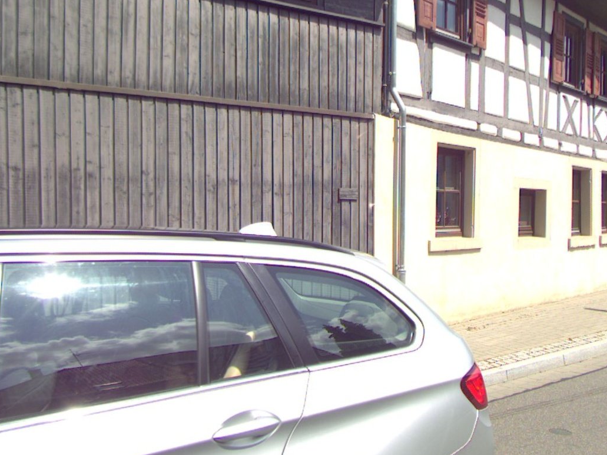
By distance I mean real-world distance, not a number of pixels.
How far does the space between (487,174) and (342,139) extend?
3027 mm

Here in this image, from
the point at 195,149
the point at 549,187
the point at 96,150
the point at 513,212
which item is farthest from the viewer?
the point at 549,187

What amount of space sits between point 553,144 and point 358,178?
5457 mm

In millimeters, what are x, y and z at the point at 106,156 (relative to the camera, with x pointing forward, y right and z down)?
(5087, -1768, -605)

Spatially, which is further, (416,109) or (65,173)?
(416,109)

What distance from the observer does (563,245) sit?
1044 centimetres

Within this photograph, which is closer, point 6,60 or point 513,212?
point 6,60

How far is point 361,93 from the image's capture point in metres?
6.83

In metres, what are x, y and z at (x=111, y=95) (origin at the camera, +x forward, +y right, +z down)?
(5.14, -1.73, -1.15)

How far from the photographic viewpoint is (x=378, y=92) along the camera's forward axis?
7.06 metres

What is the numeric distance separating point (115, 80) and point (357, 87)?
2863 mm

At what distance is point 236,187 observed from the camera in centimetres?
584

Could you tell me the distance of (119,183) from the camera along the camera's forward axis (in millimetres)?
5193

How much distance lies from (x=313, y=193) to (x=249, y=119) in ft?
3.51

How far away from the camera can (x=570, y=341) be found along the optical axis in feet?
23.1

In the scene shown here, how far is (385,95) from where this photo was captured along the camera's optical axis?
23.4 ft

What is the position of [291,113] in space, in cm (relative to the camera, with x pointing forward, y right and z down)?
(620, -14, -118)

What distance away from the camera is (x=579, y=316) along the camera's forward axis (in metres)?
8.42

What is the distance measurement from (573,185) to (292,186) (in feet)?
24.1

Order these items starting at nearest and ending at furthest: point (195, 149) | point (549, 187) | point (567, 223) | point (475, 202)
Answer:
point (195, 149)
point (475, 202)
point (549, 187)
point (567, 223)

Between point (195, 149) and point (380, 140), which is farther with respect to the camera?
point (380, 140)

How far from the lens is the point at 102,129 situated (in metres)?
5.08

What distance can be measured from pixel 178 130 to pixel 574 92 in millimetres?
8900
